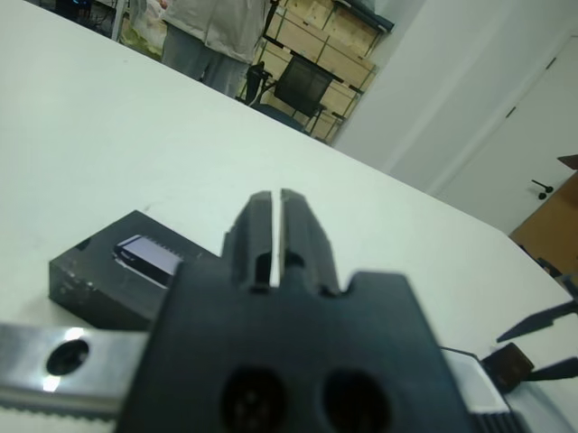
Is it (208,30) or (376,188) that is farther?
(208,30)

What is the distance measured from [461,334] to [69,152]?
36.6 centimetres

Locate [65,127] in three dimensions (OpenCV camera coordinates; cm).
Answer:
(-17.5, -7.7, 22.3)

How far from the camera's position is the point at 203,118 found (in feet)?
1.269

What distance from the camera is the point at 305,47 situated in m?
1.789

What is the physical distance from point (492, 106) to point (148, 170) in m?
2.445

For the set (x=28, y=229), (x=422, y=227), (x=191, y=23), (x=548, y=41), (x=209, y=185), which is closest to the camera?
(x=28, y=229)

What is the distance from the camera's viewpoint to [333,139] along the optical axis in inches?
82.01

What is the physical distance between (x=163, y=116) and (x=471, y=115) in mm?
2299

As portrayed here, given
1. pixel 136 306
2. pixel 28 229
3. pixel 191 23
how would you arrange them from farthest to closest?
pixel 191 23 > pixel 28 229 > pixel 136 306

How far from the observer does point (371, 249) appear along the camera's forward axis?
0.976 ft

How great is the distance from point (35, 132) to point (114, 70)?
23.0 centimetres

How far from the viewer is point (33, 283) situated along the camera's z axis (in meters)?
0.118

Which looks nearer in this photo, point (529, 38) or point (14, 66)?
point (14, 66)

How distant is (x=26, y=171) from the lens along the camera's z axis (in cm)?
16.7

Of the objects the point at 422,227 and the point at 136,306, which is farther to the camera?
the point at 422,227

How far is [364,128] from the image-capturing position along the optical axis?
6.611 ft

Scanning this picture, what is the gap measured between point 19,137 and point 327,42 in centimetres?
202.3

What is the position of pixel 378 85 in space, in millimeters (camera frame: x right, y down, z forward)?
(743, -941, 1880)

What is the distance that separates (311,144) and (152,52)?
1.553 meters

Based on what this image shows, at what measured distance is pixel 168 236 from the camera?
0.458ft

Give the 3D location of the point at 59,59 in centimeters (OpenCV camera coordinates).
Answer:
(-26.9, -20.0, 32.7)

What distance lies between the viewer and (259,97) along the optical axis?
1.769 metres
